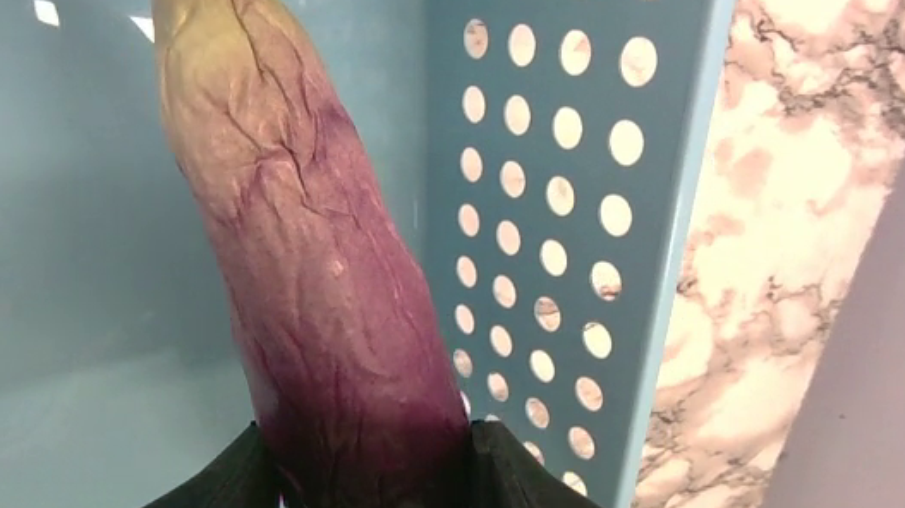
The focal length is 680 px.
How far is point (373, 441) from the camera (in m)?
0.117
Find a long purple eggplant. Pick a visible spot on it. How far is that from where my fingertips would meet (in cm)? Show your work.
Where the fingertips would meet: pixel (387, 438), depth ≈ 14.9 cm
Long purple eggplant: pixel (361, 414), depth ≈ 11.5 cm
Forward = object depth − fingertip depth = 11.5 − 14.9 = -3.4 cm
Right of the fingertips ≈ -0.3 cm
Down from the fingertips ≈ -0.8 cm
Straight-line distance = √(forward² + right² + down²) = √((-3.4)² + (-0.3)² + (-0.8)²) = 3.5 cm
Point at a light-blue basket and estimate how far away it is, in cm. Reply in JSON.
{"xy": [52, 374], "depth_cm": 15.9}
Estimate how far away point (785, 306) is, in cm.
35.0
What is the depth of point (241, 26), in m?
0.095
